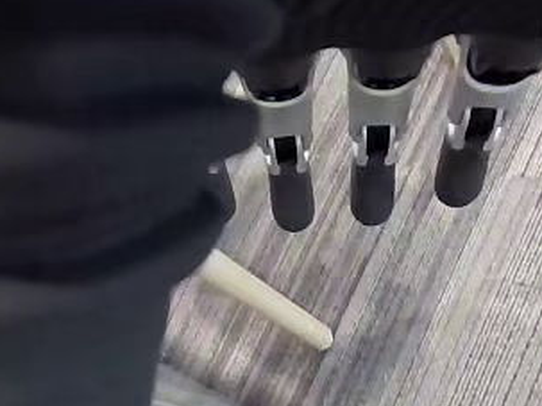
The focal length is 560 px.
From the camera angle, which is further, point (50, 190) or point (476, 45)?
point (476, 45)

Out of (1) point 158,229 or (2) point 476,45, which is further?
(2) point 476,45

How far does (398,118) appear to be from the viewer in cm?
15.8

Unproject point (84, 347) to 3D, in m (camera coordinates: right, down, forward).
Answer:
(-0.019, 0.015, 0.057)

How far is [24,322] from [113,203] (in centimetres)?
1.4

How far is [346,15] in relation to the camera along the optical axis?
0.292ft

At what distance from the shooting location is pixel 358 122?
0.524ft

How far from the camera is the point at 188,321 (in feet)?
2.14

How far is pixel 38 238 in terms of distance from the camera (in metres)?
0.05

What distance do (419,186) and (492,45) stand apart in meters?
0.47

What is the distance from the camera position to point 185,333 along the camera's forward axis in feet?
2.12

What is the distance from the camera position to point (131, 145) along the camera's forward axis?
2.07 inches

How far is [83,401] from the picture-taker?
0.195 ft

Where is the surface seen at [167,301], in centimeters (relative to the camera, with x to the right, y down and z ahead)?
(-1.2, 1.1, 6.3)

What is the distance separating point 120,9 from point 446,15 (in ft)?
0.19

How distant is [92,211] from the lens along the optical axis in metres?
0.05

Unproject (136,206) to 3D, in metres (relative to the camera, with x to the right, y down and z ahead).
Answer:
(-0.013, 0.000, 0.056)

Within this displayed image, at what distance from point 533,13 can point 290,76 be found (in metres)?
0.06

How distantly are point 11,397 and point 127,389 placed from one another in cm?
1.2
